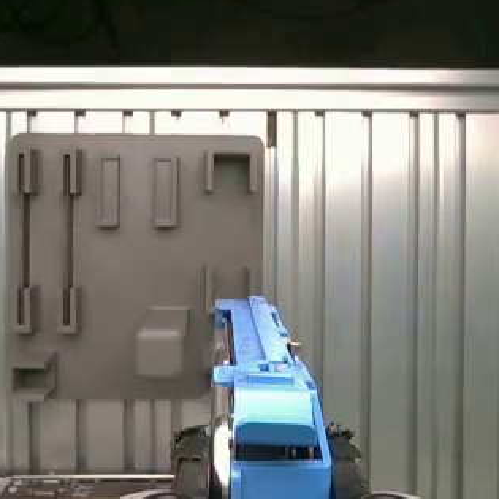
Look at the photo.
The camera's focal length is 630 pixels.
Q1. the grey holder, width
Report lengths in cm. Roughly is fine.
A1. 20

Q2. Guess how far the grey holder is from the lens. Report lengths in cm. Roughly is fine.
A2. 51

